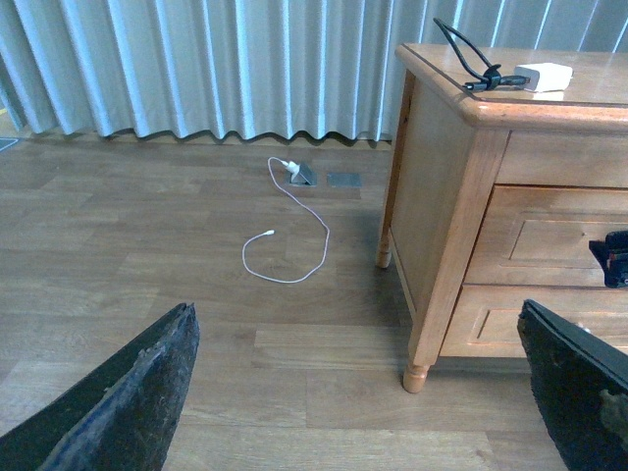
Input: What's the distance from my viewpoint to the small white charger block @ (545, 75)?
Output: 40.5 centimetres.
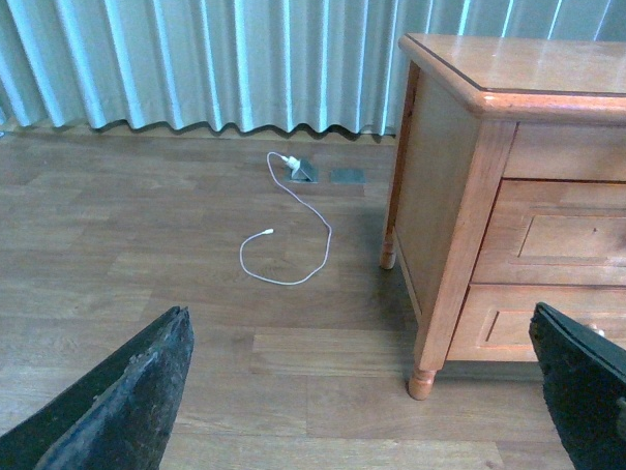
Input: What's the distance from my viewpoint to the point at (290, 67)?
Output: 159.0 centimetres.
